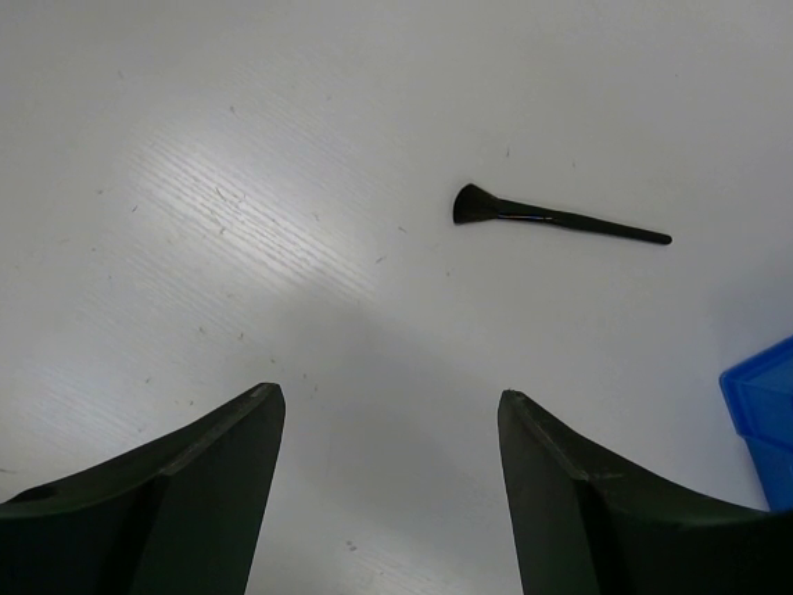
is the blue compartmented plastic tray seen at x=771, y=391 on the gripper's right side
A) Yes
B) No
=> A)
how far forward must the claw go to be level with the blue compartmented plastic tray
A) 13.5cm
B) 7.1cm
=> A)
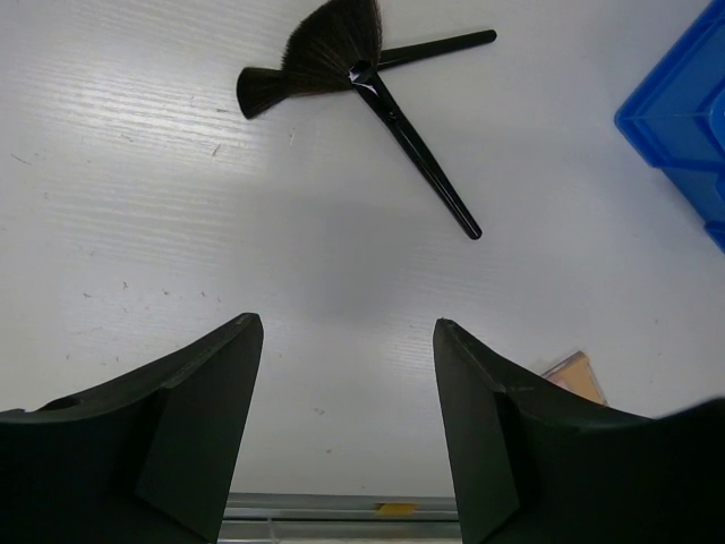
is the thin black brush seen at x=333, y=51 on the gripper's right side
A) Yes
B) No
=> B)
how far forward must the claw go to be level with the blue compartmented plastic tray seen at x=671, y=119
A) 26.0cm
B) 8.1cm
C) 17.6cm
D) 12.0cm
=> C)
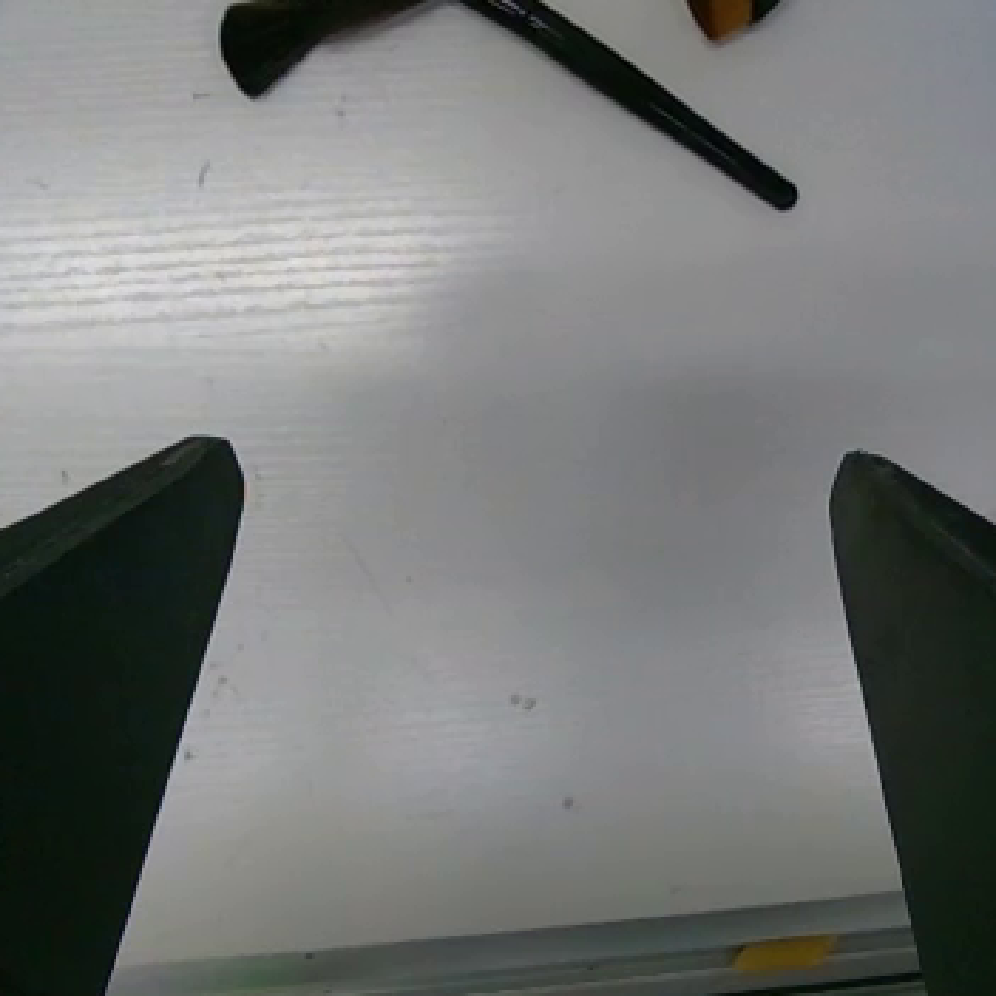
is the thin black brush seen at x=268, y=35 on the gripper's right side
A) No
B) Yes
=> A)
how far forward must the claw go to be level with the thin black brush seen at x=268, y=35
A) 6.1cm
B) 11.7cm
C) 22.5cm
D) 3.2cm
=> C)
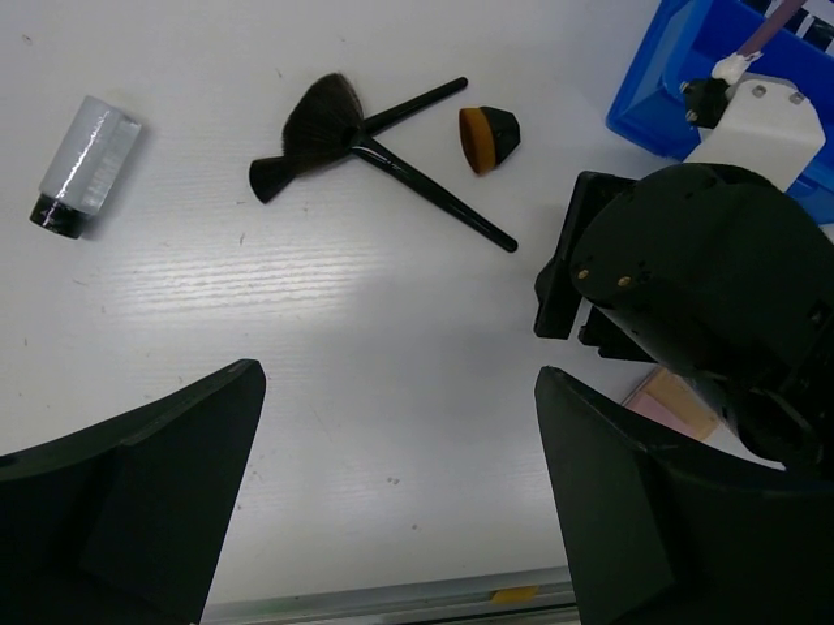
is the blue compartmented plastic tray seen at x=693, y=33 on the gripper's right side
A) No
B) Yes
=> B)
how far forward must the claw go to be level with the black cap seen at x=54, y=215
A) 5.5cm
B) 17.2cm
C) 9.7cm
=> B)
